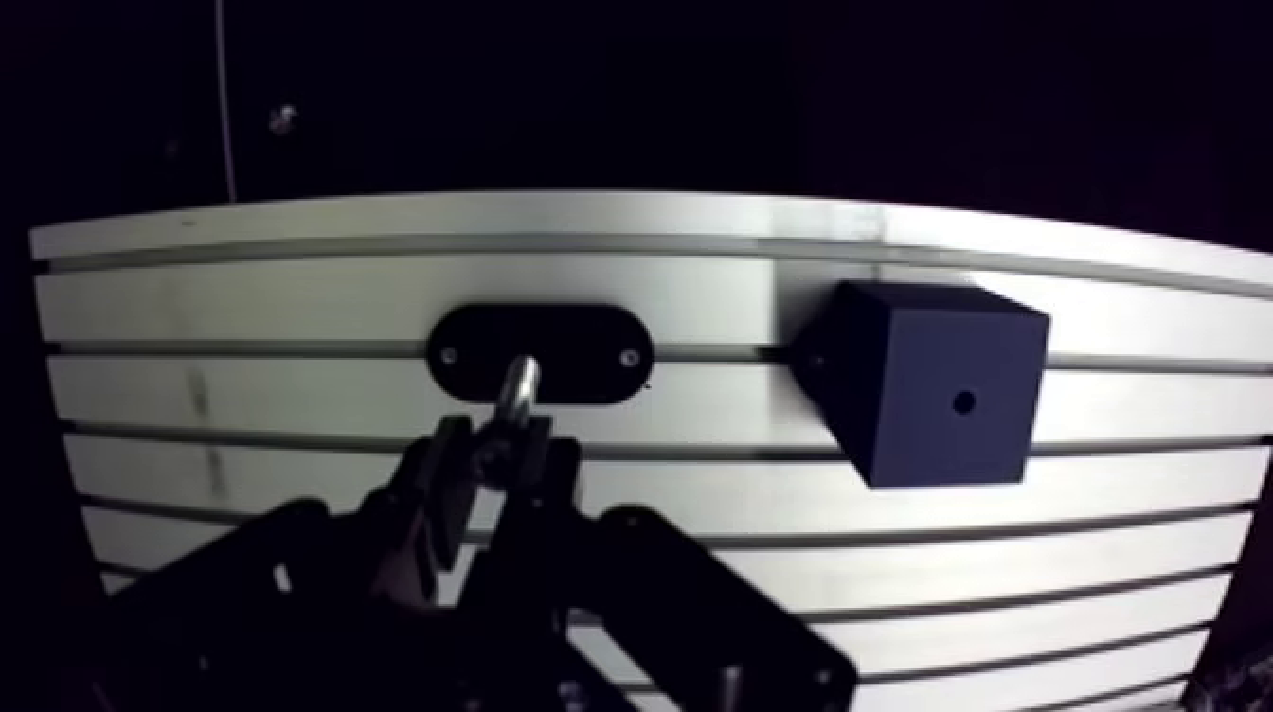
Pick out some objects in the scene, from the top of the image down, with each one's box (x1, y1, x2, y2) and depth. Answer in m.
dark block with hole: [790, 282, 1049, 489], 0.267 m
black oval plate: [426, 303, 654, 405], 0.323 m

